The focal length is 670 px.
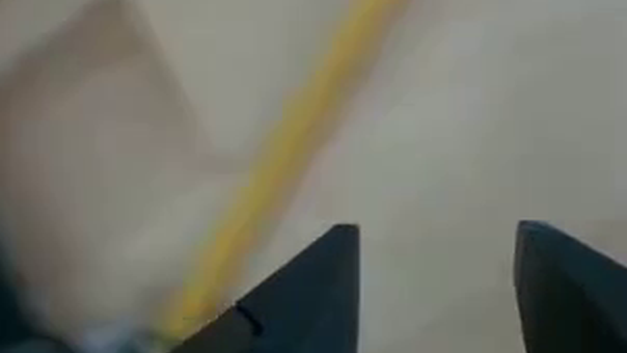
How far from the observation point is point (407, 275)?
0.440ft

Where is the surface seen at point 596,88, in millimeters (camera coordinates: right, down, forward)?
(52, -16, 120)

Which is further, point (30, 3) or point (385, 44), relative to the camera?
point (30, 3)

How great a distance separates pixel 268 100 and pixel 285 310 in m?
0.071

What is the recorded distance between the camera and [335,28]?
0.438ft

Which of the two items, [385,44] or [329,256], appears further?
[385,44]

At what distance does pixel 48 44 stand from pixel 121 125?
0.085 ft

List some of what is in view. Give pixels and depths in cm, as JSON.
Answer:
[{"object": "yellow pencil", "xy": [349, 67], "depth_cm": 13.3}]

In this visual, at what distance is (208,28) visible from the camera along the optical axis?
0.467ft

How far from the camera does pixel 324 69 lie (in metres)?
0.135

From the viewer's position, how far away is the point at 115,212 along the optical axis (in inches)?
6.01

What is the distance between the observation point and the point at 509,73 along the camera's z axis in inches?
4.89

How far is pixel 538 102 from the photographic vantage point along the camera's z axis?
0.123m

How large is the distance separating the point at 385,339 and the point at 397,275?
1.3cm

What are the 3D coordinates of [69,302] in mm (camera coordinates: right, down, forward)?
(-55, 28, 158)

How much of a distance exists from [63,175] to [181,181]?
1.16 inches

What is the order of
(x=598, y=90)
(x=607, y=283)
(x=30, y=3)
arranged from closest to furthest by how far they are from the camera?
(x=607, y=283), (x=598, y=90), (x=30, y=3)

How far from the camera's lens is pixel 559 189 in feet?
0.406
